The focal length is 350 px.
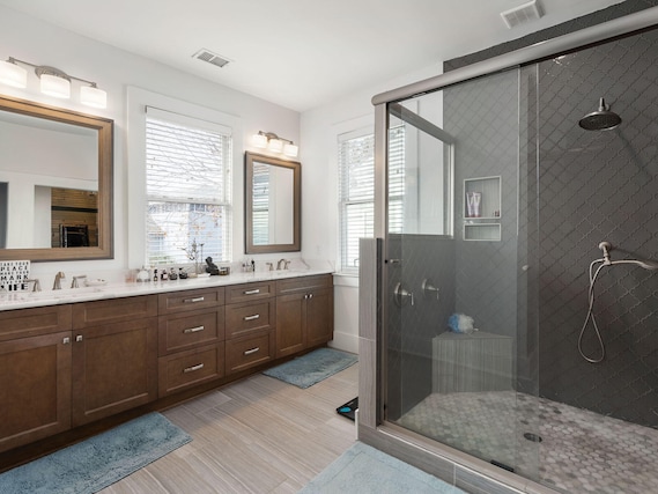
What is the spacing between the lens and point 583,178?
7.49 ft

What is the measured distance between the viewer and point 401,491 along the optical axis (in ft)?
5.41

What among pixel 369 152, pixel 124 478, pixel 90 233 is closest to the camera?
pixel 124 478

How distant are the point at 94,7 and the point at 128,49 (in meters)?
0.50

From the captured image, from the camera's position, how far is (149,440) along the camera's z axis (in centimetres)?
210

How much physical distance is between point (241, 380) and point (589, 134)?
3.19 m

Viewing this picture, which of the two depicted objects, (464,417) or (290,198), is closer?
(464,417)

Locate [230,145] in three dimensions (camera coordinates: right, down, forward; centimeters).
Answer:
(-99, -103, 354)

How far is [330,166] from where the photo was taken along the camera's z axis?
3926 mm

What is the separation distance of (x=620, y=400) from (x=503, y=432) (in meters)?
1.06

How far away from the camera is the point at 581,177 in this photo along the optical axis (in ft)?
7.51

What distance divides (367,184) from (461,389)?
2259 mm

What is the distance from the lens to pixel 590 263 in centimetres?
227

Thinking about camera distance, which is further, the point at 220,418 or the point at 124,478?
the point at 220,418

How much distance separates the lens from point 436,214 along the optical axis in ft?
6.98

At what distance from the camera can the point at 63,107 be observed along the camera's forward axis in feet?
8.27

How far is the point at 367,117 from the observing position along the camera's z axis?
3.61 meters

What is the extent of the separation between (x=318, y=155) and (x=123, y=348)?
2.76 metres

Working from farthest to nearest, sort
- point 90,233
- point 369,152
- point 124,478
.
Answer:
point 369,152, point 90,233, point 124,478

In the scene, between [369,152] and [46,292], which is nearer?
[46,292]

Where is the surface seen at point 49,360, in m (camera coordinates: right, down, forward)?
(-1.57, 0.64, 1.97)

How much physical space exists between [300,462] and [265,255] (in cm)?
231

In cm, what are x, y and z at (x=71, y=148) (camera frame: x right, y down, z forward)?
(-188, -72, 256)
